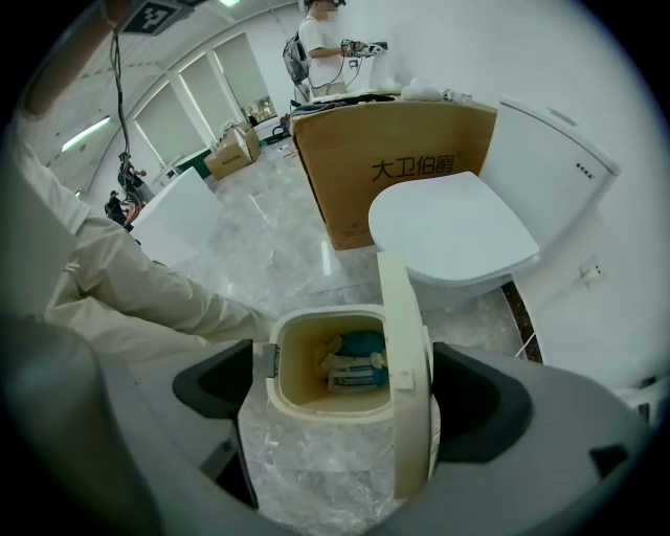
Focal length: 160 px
Q: Tell me the distance between the camera and the trash bin at pixel (326,408). In cm, please.
A: About 25cm.
Q: Can you tell how far the toilet at pixel (451,225) is from the camera (cm)?
A: 33cm.
Q: Estimate the distance from the camera to pixel (360,227). In cm, please.
A: It's roughly 74cm from the lens.
Q: Is the camera closer to pixel (408,225) than to pixel (341,391)? Return a boolean.
A: true
Q: Has pixel (380,217) got more than 20cm of space between it and the camera? Return a boolean.
A: true
